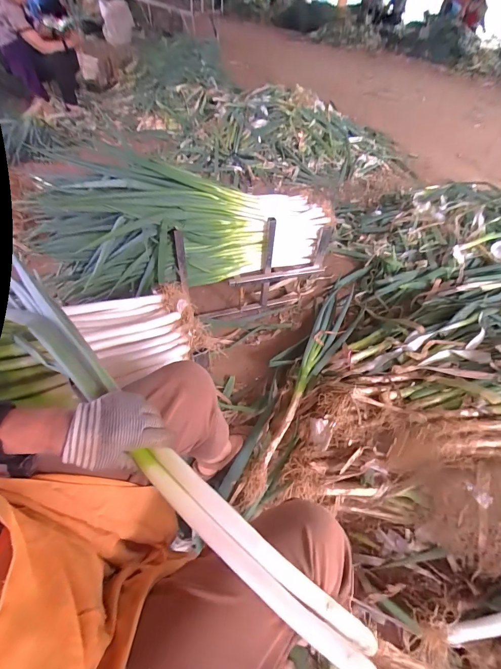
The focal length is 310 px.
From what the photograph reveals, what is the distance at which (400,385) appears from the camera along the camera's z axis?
35.58 inches

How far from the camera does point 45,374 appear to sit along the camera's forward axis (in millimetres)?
595

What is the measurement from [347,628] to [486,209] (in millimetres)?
1598

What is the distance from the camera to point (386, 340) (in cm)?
103.8

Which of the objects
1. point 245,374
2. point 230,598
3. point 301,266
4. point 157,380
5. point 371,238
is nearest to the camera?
point 230,598

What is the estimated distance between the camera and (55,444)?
35.7cm

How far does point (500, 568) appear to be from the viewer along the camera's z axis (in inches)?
23.99

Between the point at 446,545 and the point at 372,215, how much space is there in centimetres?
143.6

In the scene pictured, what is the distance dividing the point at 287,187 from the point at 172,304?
5.046ft

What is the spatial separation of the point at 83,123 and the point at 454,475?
2.461 metres

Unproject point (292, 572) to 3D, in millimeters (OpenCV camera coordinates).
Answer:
(45, 257, 340)

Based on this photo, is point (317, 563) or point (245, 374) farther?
point (245, 374)

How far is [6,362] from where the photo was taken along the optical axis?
0.575 m

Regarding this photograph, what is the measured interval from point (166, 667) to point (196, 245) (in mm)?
886

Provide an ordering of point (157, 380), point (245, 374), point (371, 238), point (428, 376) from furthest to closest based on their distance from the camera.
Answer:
point (371, 238) > point (245, 374) > point (428, 376) > point (157, 380)

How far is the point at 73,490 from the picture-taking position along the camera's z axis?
0.389 m

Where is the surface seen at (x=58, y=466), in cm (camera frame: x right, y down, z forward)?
(-24.3, 16.6, 39.8)

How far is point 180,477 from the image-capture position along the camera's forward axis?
386mm

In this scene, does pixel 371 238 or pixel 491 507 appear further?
pixel 371 238

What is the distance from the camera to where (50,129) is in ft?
5.409

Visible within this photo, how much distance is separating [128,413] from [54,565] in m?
0.154

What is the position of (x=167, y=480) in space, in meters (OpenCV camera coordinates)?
(-0.102, 0.178, 0.384)
